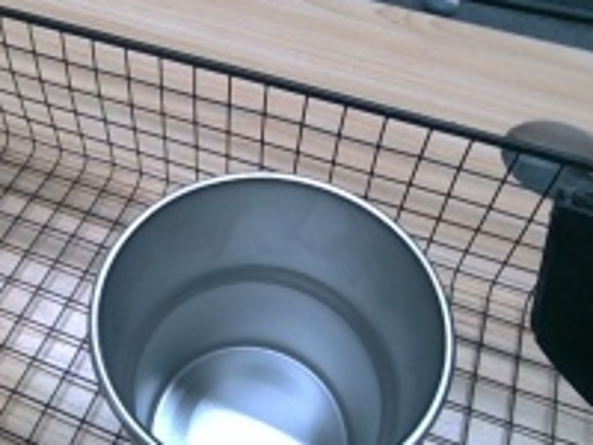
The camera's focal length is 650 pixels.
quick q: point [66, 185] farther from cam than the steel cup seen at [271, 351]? yes
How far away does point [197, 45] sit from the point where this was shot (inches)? Point [197, 45] appears at a camera distance of 12.9 in.
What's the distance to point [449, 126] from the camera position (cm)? The distance from the camera to point [449, 126] is 20.0 cm.
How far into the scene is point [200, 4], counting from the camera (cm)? The estimated depth of point [200, 4] from the camera is 34.9 cm.
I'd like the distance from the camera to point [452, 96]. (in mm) From the viewpoint of this photo, point [452, 96] is 320 mm away.
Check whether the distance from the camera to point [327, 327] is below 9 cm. no
